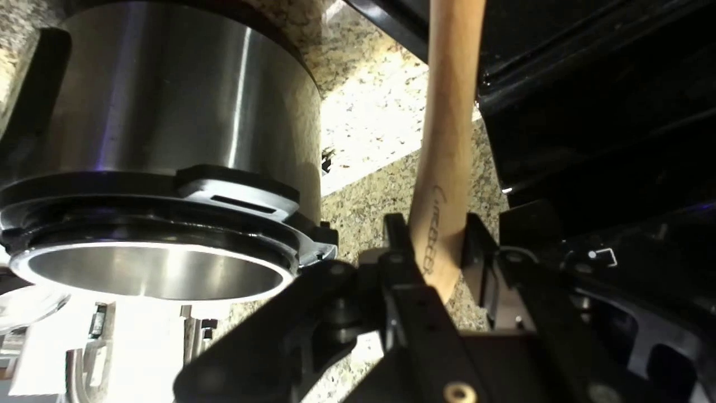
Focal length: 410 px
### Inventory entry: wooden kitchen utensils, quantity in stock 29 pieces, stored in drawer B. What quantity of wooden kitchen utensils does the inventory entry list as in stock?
29 pieces

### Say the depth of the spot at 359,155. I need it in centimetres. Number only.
57.2

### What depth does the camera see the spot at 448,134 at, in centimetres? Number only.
15.5

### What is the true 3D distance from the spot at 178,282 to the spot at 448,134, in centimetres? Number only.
33.9

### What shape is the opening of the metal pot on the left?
The pot's opening is round, and it looks like an oval from this angle.

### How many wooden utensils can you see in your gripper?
Just one.

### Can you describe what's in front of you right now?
I'm looking at a speckled stone countertop with a large shiny metal pot with black fittings on the left. My black gripper is at a wooden utensil with dark writing on it. Glossy black surfaces fill the right side of the view.

